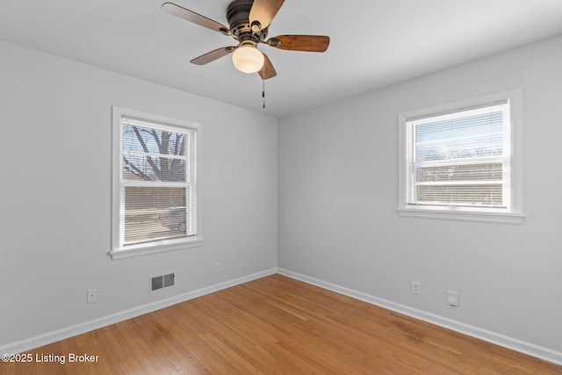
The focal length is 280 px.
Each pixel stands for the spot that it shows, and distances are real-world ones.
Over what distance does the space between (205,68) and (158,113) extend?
0.86 metres

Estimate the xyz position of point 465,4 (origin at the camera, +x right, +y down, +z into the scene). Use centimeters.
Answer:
(123, -122, 185)

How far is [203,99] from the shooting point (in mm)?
3629

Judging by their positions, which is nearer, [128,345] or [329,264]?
[128,345]

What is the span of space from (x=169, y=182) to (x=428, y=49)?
3.03 meters

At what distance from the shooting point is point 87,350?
7.70ft

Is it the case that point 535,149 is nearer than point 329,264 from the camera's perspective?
Yes

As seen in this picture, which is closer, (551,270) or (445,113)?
(551,270)

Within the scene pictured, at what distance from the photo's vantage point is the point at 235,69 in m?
2.82

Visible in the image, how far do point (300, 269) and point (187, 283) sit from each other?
1.66 m

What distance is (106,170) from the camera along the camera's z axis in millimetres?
2836

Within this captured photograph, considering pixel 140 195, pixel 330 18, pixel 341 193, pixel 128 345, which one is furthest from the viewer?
pixel 341 193

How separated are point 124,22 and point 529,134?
11.0ft

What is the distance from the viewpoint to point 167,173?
3.35m

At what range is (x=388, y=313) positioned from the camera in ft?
10.1

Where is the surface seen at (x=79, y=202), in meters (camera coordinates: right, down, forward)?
(-1.94, 0.14, 2.67)

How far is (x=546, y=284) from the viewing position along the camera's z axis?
2.26 meters

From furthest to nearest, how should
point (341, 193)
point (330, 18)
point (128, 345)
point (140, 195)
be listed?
point (341, 193) → point (140, 195) → point (128, 345) → point (330, 18)

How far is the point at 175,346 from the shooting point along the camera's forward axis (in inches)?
95.3

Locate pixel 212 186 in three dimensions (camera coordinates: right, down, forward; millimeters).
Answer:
(-925, -12, 3723)

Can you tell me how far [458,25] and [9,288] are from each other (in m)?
4.13

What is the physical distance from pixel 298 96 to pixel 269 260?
256 centimetres

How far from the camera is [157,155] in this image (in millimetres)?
3268
